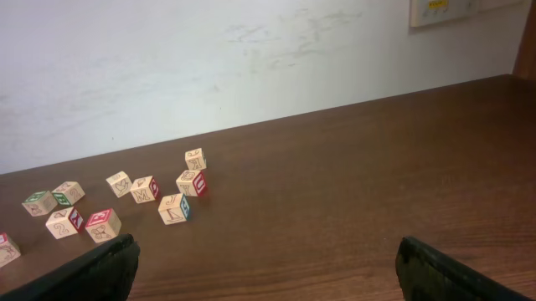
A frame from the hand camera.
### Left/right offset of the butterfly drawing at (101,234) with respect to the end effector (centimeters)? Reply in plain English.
Best guess: 22.6 cm left.

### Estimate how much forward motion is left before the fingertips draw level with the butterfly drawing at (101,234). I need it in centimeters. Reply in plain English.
Around 21.4 cm to go.

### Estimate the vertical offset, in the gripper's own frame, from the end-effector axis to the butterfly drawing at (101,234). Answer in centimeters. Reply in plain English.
Shift 18.8 cm down.

